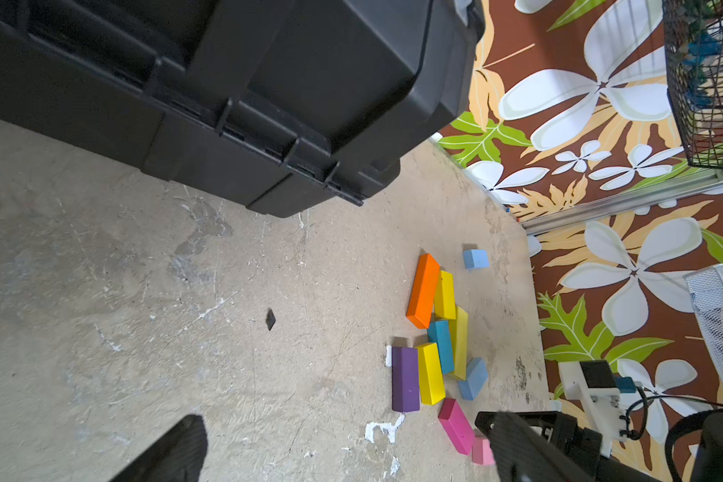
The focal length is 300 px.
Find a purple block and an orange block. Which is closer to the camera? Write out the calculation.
Purple block: at (405, 356), depth ≈ 32.0 cm
Orange block: at (420, 308), depth ≈ 35.9 cm
Compare the depths: 32.0 < 35.9
Answer: purple block
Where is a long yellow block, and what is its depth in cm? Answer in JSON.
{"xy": [458, 326], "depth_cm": 41.2}
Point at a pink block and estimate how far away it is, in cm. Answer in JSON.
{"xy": [452, 419], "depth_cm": 36.1}
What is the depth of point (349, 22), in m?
0.102
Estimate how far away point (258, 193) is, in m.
0.211
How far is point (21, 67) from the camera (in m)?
0.116
